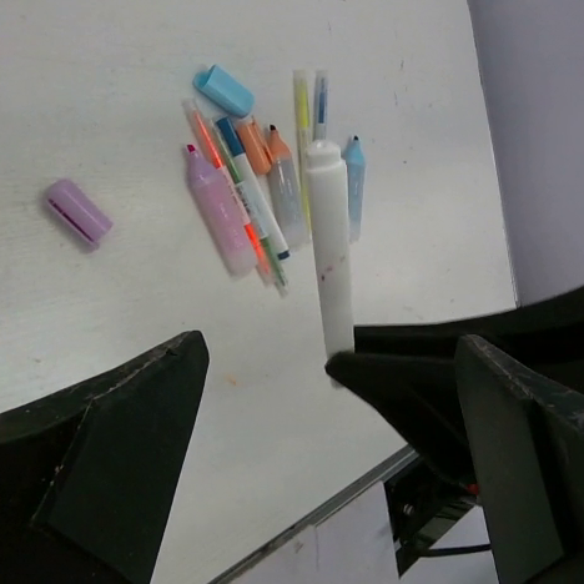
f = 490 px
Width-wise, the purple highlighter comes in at 0.021 m.
